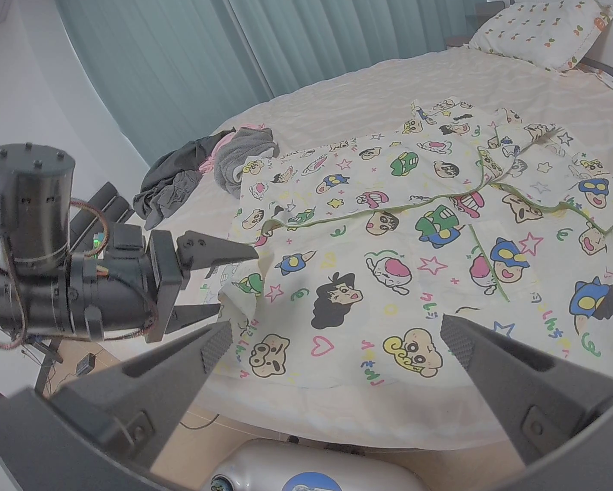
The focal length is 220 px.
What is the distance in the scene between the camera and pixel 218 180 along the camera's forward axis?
0.502m

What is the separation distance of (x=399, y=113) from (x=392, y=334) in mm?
485

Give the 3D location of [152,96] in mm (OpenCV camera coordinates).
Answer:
(-1411, -1234, 1484)

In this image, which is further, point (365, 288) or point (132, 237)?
point (365, 288)

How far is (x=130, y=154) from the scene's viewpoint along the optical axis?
1.918 m

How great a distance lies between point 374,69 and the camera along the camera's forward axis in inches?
34.43

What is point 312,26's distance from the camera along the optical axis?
3.359ft

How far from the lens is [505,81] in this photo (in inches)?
14.09

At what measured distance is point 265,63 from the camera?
4.095 ft

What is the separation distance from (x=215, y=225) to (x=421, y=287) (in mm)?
399

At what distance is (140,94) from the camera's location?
4.817 feet

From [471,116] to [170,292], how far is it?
550 mm

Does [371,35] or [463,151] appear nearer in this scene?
[463,151]

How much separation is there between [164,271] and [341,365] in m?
0.158

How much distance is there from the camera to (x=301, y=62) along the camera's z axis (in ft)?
4.019

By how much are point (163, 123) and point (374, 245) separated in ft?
7.560

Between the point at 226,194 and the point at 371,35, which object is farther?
the point at 371,35

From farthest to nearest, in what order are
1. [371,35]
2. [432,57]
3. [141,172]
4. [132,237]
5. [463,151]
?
[141,172] → [371,35] → [432,57] → [463,151] → [132,237]

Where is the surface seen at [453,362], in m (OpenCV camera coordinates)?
(0.112, 0.096, 0.145)

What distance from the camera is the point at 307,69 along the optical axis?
1261 millimetres

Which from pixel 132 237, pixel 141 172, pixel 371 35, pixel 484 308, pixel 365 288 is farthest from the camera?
pixel 141 172

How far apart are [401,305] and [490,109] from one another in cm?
46.5

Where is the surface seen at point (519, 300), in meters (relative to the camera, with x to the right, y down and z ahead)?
(0.180, 0.055, 0.140)
